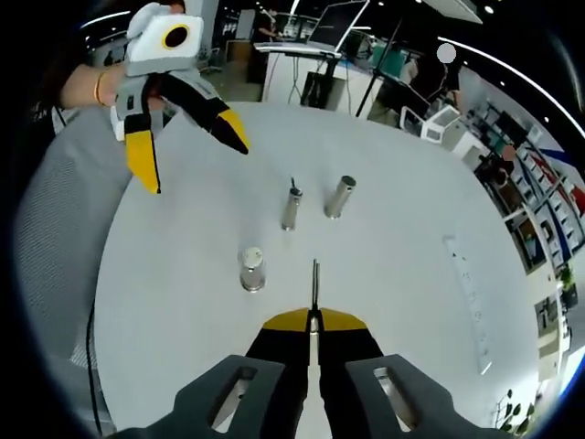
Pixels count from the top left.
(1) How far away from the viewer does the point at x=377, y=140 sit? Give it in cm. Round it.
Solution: About 47 centimetres.
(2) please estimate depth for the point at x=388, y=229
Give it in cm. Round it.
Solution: About 29 centimetres.
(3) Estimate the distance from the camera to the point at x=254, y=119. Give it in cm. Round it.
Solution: About 39 centimetres.
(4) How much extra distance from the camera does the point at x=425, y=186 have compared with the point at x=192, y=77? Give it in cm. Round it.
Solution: About 27 centimetres.
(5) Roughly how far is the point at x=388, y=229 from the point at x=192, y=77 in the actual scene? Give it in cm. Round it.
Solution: About 33 centimetres.
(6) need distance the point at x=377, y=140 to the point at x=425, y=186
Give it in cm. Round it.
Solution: About 18 centimetres.
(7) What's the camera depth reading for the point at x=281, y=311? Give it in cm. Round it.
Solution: About 19 centimetres.
